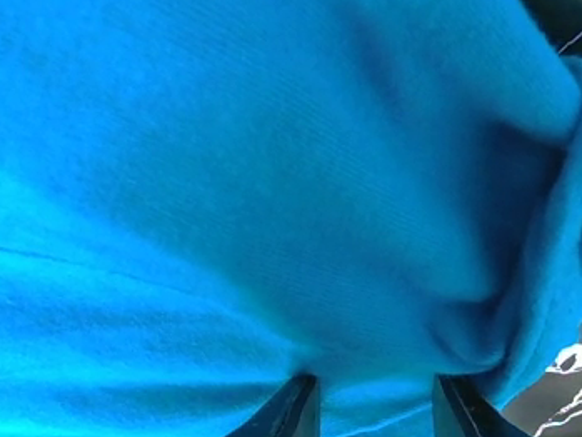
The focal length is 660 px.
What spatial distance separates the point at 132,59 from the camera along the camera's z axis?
93mm

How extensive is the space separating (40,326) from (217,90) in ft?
0.19

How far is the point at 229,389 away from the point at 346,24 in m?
0.08

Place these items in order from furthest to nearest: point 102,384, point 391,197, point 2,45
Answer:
point 102,384 → point 391,197 → point 2,45

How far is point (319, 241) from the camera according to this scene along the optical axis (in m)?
0.12

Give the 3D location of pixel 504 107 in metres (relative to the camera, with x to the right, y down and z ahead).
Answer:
(0.033, -0.017, 0.100)

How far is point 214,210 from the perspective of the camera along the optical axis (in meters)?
0.11

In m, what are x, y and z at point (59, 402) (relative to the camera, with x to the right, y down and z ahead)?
(-0.048, 0.039, 0.140)

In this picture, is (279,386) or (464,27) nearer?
(464,27)

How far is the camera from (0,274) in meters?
0.12

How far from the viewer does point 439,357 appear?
13.5 centimetres

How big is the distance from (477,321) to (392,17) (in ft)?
0.22

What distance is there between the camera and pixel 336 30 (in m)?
0.09

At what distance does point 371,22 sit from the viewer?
92 millimetres

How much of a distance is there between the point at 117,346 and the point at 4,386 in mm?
25

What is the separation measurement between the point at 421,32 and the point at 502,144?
2.6 cm

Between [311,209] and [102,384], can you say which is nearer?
[311,209]

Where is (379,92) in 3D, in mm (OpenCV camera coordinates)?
(13, -19, 99)

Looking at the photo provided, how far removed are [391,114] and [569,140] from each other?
3.1cm

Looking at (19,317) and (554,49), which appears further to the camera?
(19,317)

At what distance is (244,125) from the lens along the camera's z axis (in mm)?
101

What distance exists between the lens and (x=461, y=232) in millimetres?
117

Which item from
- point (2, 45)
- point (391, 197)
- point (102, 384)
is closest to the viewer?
point (2, 45)
